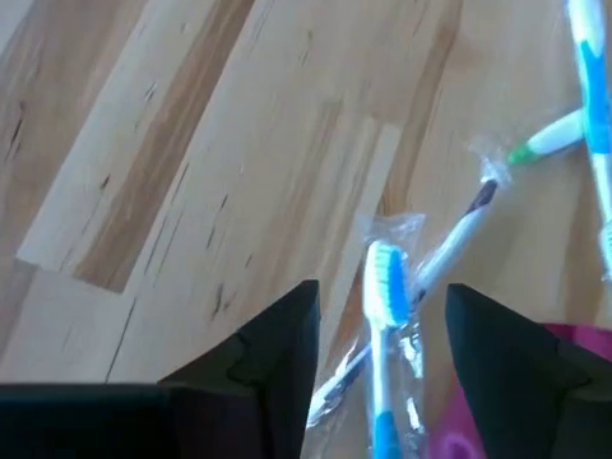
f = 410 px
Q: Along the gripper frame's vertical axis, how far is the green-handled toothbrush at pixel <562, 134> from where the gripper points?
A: up 31 millimeters
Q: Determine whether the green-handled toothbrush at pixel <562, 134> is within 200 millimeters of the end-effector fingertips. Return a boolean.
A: true
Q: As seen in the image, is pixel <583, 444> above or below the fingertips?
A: below
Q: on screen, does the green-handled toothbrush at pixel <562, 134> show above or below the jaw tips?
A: above
